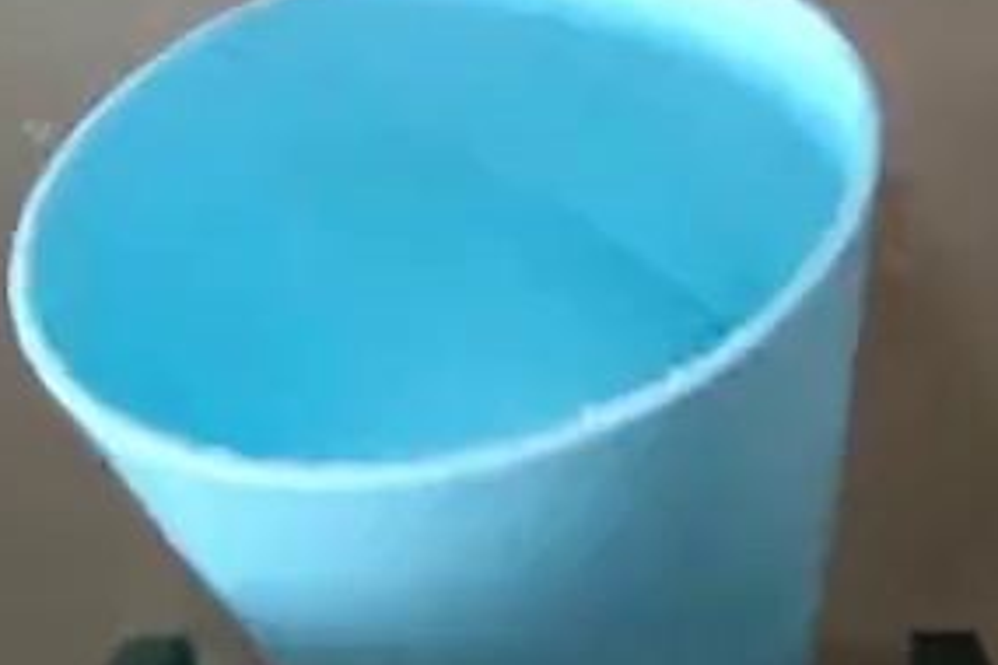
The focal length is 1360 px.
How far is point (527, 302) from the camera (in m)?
0.168
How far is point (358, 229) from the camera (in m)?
0.156
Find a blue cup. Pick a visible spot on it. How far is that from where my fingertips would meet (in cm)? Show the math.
Where the fingertips would meet: at (564, 656), depth ≈ 15.6 cm
Blue cup: at (442, 281), depth ≈ 16.3 cm
Forward = object depth − fingertip depth = 16.3 − 15.6 = 0.7 cm
Right of the fingertips ≈ -1.5 cm
Down from the fingertips ≈ -4.2 cm
Total distance = √(forward² + right² + down²) = √(0.7² + (-1.5)² + (-4.2)²) = 4.5 cm
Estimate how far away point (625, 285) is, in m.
0.165
